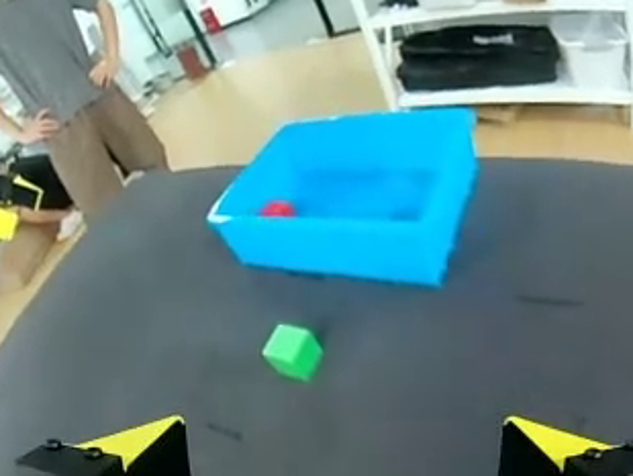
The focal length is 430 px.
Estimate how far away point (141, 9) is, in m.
3.488
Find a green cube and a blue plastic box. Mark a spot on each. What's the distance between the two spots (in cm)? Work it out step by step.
Green cube: pixel (293, 350), depth ≈ 31.9 cm
Blue plastic box: pixel (374, 186), depth ≈ 46.2 cm
Difference across the image ≈ 16.6 cm
Depth difference = 46.2 - 31.9 = 14.3 cm
Straight-line distance = √(difference across the image² + depth difference²) = √(16.6² + 14.3²) = 21.9 cm
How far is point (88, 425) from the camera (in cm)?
36.6
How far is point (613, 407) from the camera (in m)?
0.236
